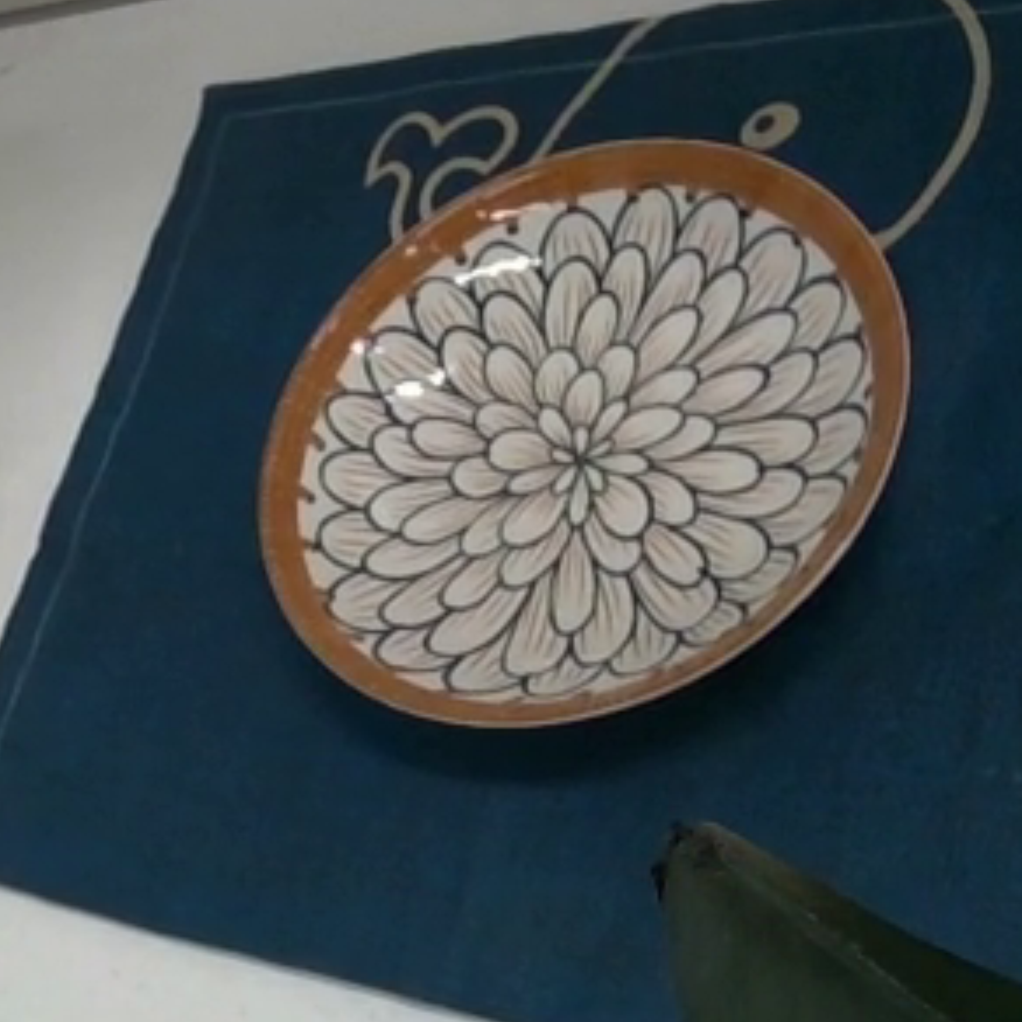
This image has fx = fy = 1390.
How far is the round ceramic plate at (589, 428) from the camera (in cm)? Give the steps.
Real size ≈ 20.4 cm
Opposite edges: (278, 588), (894, 280)
Size in the image = sqrt((894 - 278)^2 + (588 - 280)^2) = 689 px
Distance from the camera = focal length * real size / size in the image = 1390 * 20.4 / 689 = 41.2 cm
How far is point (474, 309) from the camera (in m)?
0.481
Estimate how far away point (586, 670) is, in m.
0.405
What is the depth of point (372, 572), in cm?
45.9
